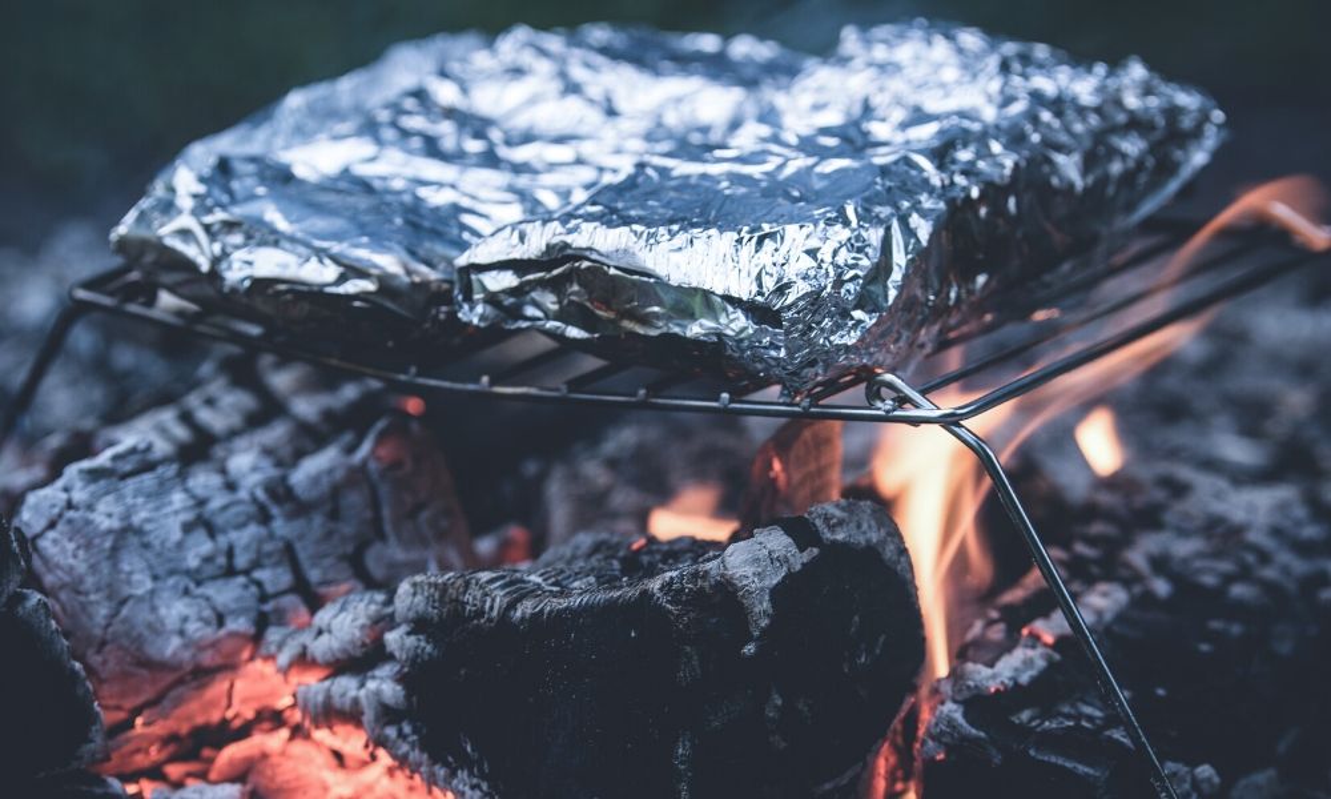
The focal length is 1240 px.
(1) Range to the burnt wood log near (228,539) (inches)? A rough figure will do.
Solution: It's roughly 13 inches from the lens.
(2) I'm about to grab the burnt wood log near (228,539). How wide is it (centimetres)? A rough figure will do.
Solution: Maybe 11 centimetres.
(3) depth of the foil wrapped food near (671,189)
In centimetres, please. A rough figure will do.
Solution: About 30 centimetres from the camera.
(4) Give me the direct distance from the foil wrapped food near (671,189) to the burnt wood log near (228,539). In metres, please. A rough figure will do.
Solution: The distance is about 0.15 metres.
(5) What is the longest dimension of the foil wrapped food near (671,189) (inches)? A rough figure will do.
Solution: Roughly 11 inches at its longest.
